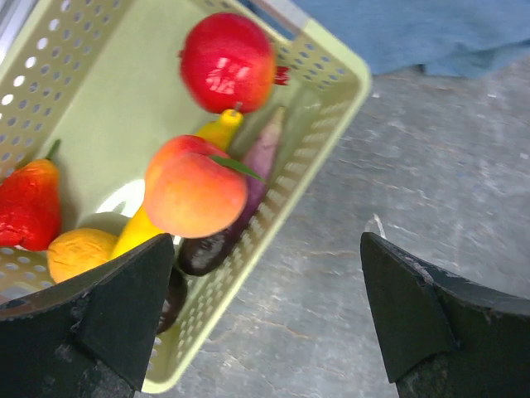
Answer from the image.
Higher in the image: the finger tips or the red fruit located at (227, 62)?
the red fruit located at (227, 62)
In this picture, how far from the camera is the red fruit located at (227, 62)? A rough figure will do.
approximately 23 centimeters
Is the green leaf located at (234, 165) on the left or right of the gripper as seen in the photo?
left
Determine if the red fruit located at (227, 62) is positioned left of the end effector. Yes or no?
yes
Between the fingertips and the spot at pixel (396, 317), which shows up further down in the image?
the spot at pixel (396, 317)
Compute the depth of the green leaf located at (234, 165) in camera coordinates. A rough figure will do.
approximately 24 centimeters
